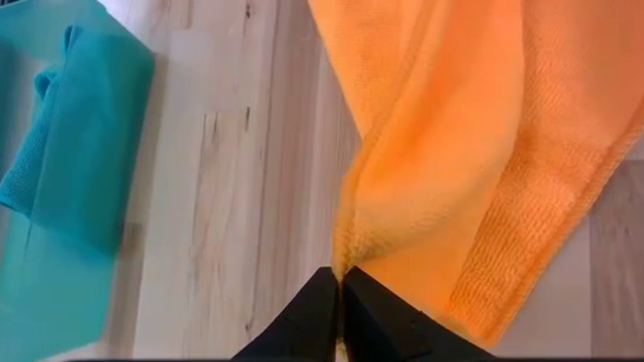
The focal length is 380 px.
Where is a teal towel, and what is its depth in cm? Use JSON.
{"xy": [66, 179], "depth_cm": 24.7}
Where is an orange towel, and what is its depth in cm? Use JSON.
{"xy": [502, 89], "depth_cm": 16.3}
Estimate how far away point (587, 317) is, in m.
0.151
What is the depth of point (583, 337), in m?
0.150
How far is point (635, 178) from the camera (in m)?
0.150
